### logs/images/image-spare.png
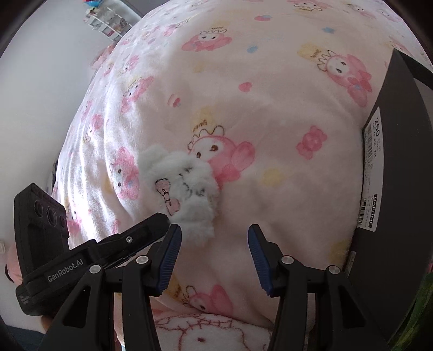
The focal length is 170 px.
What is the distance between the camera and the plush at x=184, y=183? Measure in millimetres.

161

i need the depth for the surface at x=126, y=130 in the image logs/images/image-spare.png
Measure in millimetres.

234

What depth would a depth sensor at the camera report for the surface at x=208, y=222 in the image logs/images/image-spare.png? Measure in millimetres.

154

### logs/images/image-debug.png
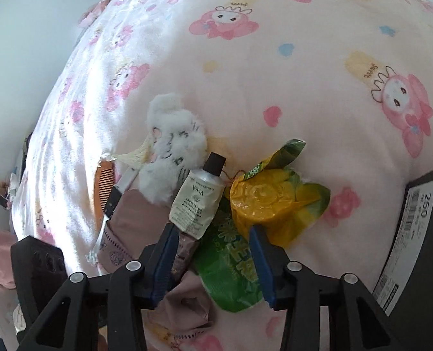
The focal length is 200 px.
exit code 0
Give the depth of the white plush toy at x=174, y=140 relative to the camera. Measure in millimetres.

162

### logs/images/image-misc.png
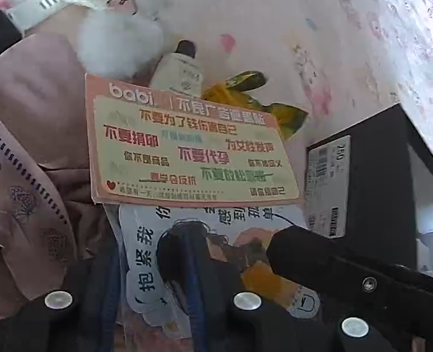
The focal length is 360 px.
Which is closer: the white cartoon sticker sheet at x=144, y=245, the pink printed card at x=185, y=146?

white cartoon sticker sheet

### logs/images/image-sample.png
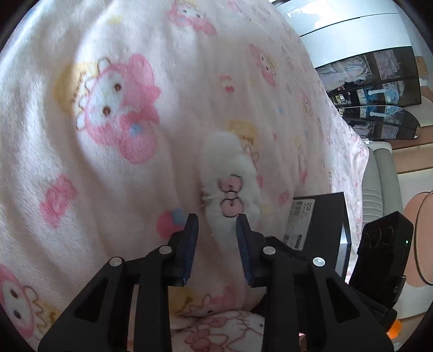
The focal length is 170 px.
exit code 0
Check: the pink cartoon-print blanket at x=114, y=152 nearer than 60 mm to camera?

no

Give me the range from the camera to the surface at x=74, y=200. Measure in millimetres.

75

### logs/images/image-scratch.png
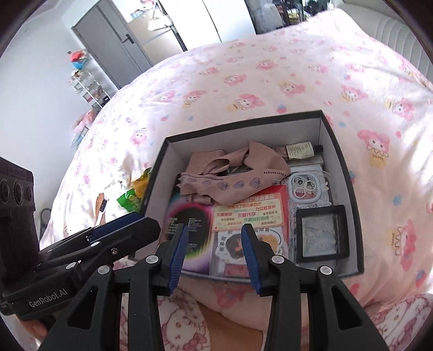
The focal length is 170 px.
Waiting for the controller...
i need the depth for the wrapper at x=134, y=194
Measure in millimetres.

415

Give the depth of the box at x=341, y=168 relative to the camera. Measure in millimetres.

168

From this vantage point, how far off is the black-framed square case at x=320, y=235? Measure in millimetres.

176

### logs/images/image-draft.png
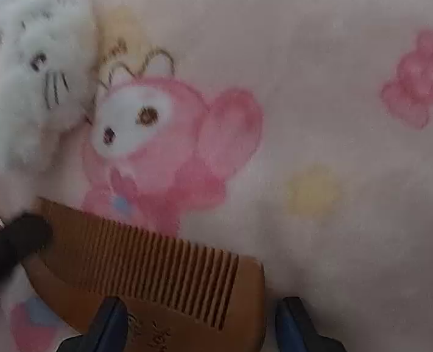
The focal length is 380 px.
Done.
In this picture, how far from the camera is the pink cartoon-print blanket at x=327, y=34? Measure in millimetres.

113

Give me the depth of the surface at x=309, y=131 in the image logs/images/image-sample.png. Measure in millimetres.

368

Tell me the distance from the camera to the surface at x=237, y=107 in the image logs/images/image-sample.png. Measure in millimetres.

177

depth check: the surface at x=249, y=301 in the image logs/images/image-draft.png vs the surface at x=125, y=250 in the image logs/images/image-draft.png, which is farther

surface at x=125, y=250 in the image logs/images/image-draft.png

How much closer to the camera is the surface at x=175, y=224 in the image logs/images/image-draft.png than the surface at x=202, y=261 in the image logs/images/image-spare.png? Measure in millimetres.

25

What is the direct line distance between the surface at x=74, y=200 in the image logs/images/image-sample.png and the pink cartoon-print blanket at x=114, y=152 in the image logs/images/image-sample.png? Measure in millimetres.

42

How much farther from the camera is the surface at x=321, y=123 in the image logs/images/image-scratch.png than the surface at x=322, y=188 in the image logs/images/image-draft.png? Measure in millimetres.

108

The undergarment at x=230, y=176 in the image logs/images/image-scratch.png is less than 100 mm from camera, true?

no

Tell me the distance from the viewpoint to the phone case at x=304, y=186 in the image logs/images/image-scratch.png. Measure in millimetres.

218

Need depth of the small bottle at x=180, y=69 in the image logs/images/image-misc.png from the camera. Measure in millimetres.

209

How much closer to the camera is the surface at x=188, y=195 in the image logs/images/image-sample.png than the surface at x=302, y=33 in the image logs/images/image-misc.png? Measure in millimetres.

242

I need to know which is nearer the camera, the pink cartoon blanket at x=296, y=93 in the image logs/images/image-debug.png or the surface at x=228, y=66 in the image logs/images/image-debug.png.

pink cartoon blanket at x=296, y=93 in the image logs/images/image-debug.png

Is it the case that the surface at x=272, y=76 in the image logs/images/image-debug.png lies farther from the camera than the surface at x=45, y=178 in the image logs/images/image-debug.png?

no

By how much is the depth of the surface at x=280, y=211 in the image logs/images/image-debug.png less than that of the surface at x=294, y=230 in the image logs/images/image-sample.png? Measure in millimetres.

134

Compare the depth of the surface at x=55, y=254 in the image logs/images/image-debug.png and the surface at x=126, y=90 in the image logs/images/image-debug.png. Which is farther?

surface at x=126, y=90 in the image logs/images/image-debug.png

